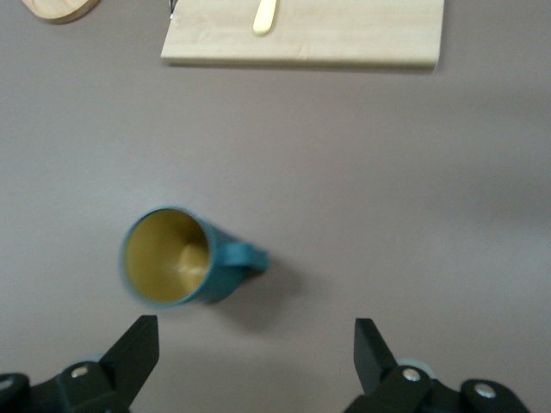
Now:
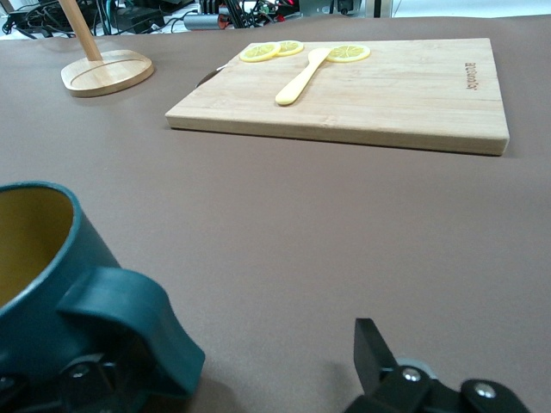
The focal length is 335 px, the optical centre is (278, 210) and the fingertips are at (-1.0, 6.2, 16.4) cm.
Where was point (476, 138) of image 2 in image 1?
[415, 63]
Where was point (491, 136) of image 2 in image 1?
[426, 59]
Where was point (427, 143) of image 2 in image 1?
[380, 67]
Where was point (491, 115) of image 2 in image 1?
[429, 35]
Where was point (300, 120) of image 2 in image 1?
[279, 53]
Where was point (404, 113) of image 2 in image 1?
[362, 36]
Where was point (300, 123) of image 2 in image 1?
[280, 57]
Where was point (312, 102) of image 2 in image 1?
[285, 27]
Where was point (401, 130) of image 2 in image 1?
[360, 59]
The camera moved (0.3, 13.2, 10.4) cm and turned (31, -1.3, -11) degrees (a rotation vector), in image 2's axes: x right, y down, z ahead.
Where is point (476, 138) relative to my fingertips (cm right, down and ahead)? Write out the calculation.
Match in image 1: (415, 63)
Lens distortion: small
Corrected for the turn = (415, 63) rotated by (-31, 1.3, 11) degrees = (423, 279)
Disparity in y = 279 − 138 = 141 px
Pixels from centre = 279 − 210 = 69 px
Depth = (focal length × move down − pixels from centre × move ahead) ÷ disparity = (335 × 13.2 − 69 × 10.4) ÷ 141 = (4422 − 717.6) ÷ 141 = 3704.4 ÷ 141 = 26.3 cm
Right of the camera ≈ 15.8 cm
Down from the camera ≈ -5.6 cm
From the fingertips = (right, down, depth) − fingertips = (15.8, -5.6, 26.3) − (-1.0, 6.2, 16.4) = (16.8, -11.8, 9.9) cm
Would closing now pinch that exact spot? no
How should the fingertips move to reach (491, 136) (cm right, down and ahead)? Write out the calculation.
Match in image 1: (426, 59)
Lens distortion: small
Corrected for the turn = (426, 59) rotated by (-31, 1.3, 11) degrees = (433, 278)
Disparity in y = 278 − 136 = 142 px
Pixels from centre = 278 − 210 = 68 px
Depth = (focal length × move down − pixels from centre × move ahead) ÷ disparity = (335 × 13.2 − 68 × 10.4) ÷ 142 = (4422 − 707.2) ÷ 142 = 3714.8 ÷ 142 = 26.2 cm
Right of the camera ≈ 16.9 cm
Down from the camera ≈ -5.8 cm
From the fingertips = (right, down, depth) − fingertips = (16.9, -5.8, 26.2) − (-1.0, 6.2, 16.4) = (17.9, -12.0, 9.8) cm
Would closing now pinch that exact spot? no
